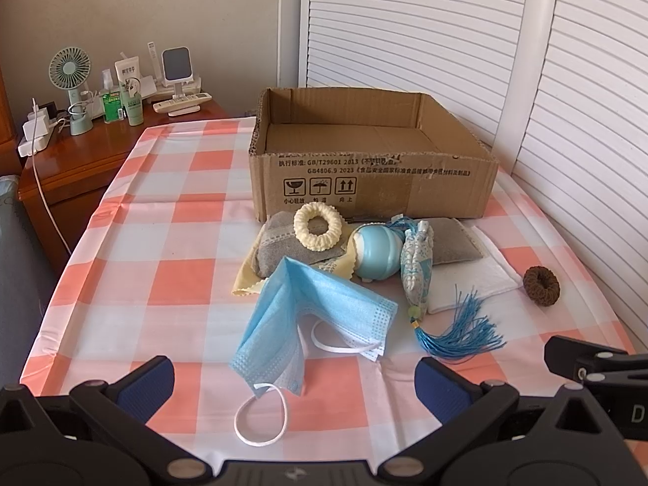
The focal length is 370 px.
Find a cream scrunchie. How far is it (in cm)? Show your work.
Pixel: (314, 242)
Opposite edges: (293, 224), (342, 229)
Size in the image = sqrt((342 - 293)^2 + (229 - 224)^2) = 49 px
Physical size ≈ 4.3 cm
Depth = focal length * physical size / size in the image = 370 * 4.3 / 49 = 32.5 cm
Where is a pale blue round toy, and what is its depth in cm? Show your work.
Pixel: (377, 244)
Opposite edges: (378, 224), (378, 280)
Size in the image = 280 - 224 = 56 px
Physical size ≈ 4.7 cm
Depth = focal length * physical size / size in the image = 370 * 4.7 / 56 = 31.1 cm
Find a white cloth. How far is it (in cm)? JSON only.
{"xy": [490, 276], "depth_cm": 31.6}
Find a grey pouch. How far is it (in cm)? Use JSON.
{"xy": [278, 242], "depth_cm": 32.0}
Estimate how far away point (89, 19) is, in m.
0.695
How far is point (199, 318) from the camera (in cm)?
29.1
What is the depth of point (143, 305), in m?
0.298
